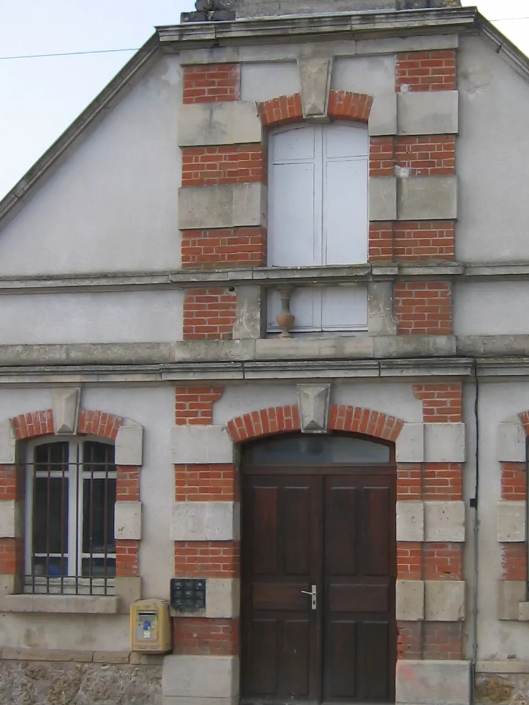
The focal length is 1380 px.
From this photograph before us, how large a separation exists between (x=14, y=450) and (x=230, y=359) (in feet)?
7.93

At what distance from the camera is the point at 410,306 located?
42.3ft

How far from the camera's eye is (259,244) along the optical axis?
13307 mm

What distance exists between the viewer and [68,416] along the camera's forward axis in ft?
44.9

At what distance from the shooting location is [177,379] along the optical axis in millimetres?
13352

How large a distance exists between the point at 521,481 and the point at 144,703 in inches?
165

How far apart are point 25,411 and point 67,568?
1.61 metres

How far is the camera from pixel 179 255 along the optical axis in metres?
13.6

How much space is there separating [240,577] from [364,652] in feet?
4.55

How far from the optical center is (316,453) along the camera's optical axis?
13.3 m

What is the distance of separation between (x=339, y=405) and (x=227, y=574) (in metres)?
1.92

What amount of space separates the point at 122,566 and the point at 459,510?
3333 mm

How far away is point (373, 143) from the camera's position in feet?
42.9

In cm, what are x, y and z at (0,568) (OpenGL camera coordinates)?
(-259, -213, -1382)

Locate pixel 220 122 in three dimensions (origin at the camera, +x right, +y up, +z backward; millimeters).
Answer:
(-427, 2244, -13538)

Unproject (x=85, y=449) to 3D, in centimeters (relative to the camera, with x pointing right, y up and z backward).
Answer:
(-180, -97, -1401)

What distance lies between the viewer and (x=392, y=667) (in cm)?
1286

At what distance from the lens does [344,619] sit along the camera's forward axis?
13.0 metres
